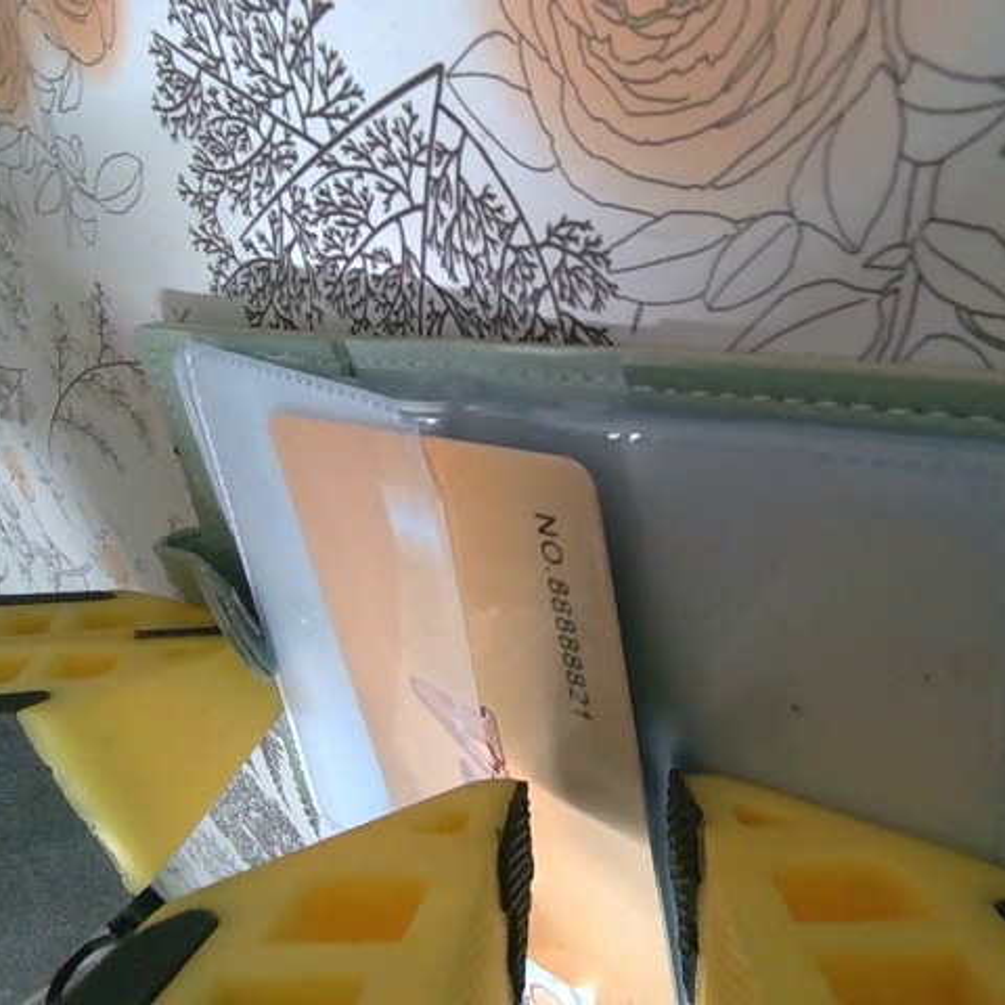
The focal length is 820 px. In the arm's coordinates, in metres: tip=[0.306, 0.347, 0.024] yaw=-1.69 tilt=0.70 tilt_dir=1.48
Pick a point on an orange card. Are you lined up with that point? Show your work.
Orange card: at (545, 691)
Going straight down, the gripper lands at: (616, 800)
Error right in the picture ≈ -0.009 m
Error up in the picture ≈ 0.012 m
Picture right, in the arm's axes = (cos(yaw), sin(yaw)) = (cos(-1.69), sin(-1.69)) = (-0.119, -0.993)
Picture up, in the arm's axes = (-sin(yaw), cos(yaw)) = (0.993, -0.119)
Move = error right × picture right + error up × picture up = -0.009 × (-0.119, -0.993) + 0.012 × (0.993, -0.119) = (0.013, 0.008) m
Target = tip + move = (0.306, 0.347) + (0.013, 0.008) = (0.319, 0.355) m
Length of the move = √(0.013² + 0.008²) = 0.015 m
Lined up (within 0.02 m)? 0.015 < 0.02, so yes
